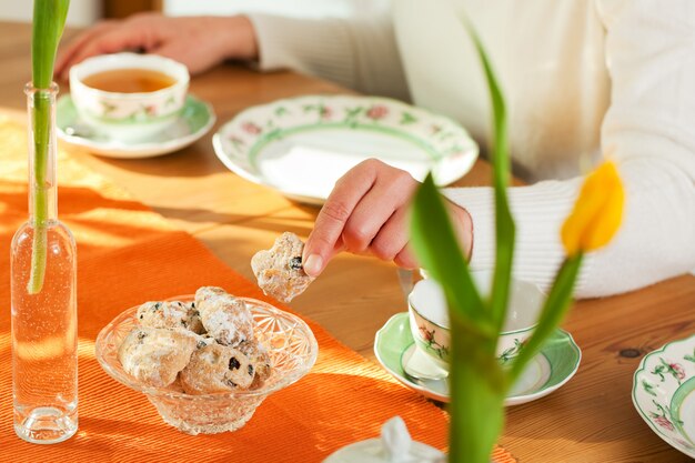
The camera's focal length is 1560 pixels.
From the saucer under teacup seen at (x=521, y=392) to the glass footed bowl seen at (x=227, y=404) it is 22cm.
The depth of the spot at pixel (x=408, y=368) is 113cm.
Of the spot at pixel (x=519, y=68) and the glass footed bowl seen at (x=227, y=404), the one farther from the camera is the spot at pixel (x=519, y=68).
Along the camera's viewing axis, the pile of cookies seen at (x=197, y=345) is 103cm out.
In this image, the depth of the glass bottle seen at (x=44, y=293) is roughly 102cm.
